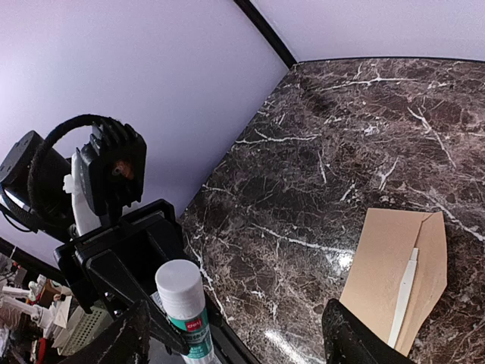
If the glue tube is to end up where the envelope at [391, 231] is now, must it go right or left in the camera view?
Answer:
Right.
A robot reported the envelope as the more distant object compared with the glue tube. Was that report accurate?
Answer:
Yes.
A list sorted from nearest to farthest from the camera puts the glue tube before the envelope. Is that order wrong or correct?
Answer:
Correct.
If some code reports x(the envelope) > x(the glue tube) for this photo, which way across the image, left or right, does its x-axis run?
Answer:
Right.
